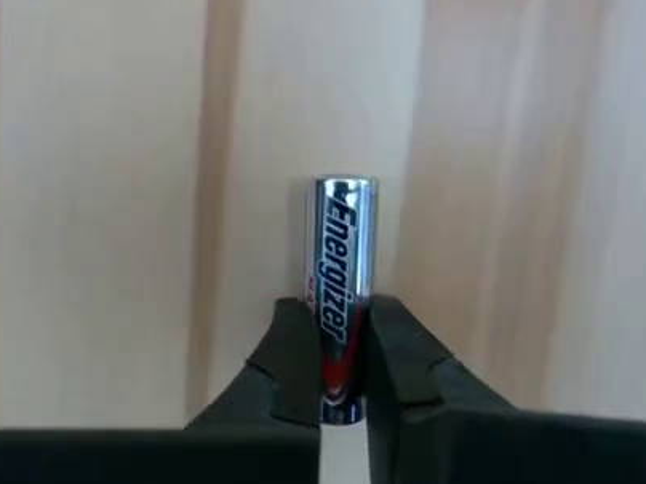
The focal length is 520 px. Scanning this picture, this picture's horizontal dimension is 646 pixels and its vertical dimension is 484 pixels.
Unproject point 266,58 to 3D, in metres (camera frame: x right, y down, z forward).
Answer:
(-0.010, -0.033, 0.092)

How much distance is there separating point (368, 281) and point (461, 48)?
0.046 meters

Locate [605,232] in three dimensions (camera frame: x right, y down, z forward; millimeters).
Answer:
(54, -2, 106)

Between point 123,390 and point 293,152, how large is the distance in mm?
56

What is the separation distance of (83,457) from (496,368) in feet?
0.293

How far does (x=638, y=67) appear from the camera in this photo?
0.102 m

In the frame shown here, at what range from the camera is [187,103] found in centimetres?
9.1

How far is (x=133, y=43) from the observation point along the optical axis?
0.088 m

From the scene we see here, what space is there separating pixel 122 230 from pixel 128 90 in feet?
0.084

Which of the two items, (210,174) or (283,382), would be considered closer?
(283,382)

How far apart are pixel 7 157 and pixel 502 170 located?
9.2 centimetres

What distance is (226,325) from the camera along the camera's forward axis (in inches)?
3.84

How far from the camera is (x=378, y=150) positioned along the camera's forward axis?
97 millimetres

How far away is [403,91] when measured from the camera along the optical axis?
0.096 m

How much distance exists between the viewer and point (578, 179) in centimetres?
10.3

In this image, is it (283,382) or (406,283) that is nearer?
(283,382)

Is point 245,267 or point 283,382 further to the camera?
point 245,267

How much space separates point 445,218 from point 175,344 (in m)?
0.057

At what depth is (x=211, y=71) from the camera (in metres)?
0.091

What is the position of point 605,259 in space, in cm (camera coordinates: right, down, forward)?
(5.4, 0.3, 10.6)

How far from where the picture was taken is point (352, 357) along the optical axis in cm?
7.8
